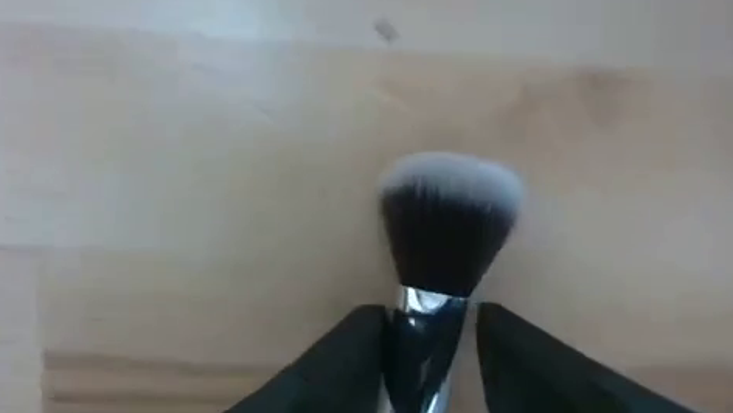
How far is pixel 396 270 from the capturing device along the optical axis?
0.316ft

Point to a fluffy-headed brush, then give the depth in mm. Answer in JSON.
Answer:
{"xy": [448, 230], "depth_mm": 92}

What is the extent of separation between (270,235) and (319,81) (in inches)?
1.25

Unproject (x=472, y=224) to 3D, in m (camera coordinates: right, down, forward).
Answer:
(0.020, 0.003, 0.093)

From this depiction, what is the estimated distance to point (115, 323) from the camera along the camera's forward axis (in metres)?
0.098

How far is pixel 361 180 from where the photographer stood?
0.331ft

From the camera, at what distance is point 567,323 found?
0.103 metres

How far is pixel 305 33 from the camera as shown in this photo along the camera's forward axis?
10.0cm

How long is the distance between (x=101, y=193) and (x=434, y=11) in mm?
74

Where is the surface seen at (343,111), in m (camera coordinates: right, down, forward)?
(-0.004, -0.019, 0.101)

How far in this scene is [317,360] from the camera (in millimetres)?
75

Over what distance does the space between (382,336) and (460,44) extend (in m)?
0.060

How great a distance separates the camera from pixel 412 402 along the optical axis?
0.092 meters

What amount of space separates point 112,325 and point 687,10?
133 millimetres

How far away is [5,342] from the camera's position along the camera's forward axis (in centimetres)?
9.7
